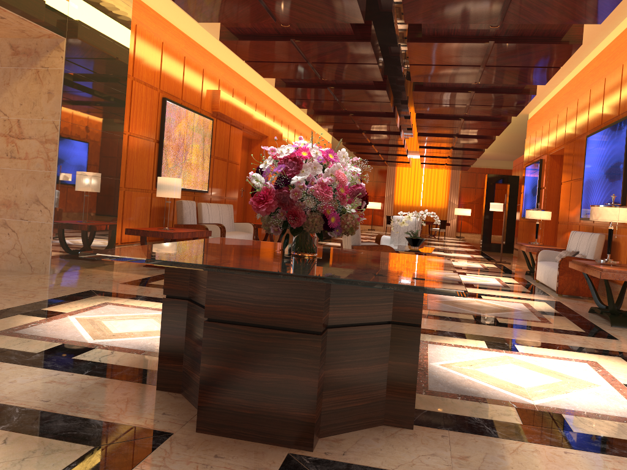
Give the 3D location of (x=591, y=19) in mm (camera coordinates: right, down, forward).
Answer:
(3030, -2118, 5920)

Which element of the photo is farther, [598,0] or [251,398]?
[598,0]

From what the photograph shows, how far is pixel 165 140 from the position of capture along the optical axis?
8.76m

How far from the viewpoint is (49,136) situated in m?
6.31

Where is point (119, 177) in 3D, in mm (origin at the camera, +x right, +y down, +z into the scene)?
(-2699, -504, 7556)

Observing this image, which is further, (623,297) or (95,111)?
(95,111)

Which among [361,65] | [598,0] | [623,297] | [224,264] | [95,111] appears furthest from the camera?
[361,65]

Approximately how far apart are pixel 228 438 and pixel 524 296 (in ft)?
20.0

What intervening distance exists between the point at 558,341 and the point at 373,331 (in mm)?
2934

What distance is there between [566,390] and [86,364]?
9.47ft

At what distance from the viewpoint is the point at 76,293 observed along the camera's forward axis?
5.28 m

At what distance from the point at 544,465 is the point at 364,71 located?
24.2ft

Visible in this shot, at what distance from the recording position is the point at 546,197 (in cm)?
1260

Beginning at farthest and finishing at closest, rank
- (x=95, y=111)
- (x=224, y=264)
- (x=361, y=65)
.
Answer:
(x=361, y=65), (x=95, y=111), (x=224, y=264)

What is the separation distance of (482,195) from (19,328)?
27192 mm

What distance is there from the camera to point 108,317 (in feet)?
14.3

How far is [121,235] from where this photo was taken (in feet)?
25.7

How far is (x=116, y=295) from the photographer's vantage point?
17.4 ft

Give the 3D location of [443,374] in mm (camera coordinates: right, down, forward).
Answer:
(829, 1034, 3473)

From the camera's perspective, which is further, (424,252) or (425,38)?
(424,252)

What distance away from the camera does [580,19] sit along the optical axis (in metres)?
5.96

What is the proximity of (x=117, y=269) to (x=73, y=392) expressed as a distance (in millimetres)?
4634

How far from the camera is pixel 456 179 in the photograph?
94.4 ft
